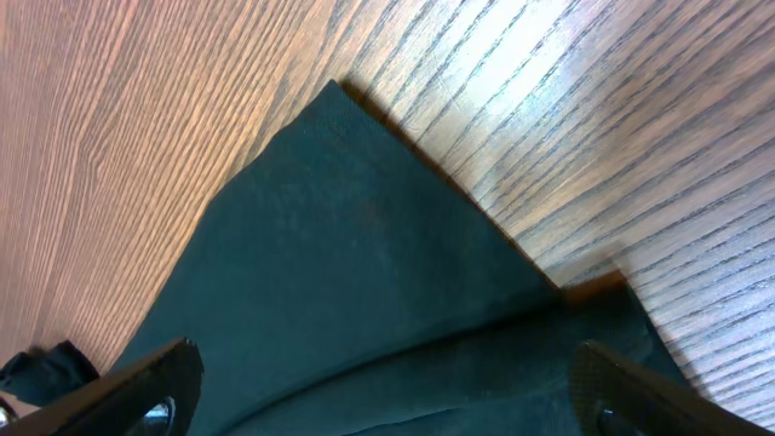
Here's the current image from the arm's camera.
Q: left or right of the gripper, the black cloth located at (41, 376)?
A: left
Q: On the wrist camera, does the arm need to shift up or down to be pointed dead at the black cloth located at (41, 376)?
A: down
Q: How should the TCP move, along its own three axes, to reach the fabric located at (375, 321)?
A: left by 5 mm, down by 60 mm, forward by 88 mm
